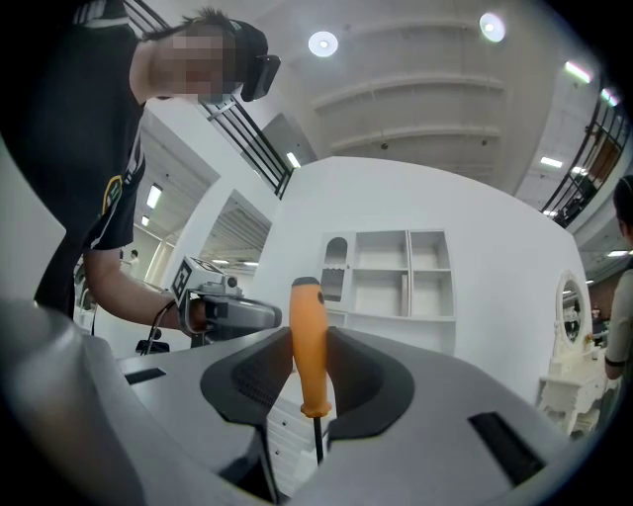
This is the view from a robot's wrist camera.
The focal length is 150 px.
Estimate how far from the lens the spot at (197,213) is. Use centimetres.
The camera is 121.4 cm from the spot at (197,213).
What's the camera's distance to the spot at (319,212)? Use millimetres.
Roughly 1810 mm from the viewpoint.
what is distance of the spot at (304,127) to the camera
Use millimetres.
3201 mm.
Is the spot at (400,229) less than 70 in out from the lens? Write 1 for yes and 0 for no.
1
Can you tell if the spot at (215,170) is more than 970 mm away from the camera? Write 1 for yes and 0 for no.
1
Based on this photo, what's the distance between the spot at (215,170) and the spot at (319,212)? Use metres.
roughly 1.301 m
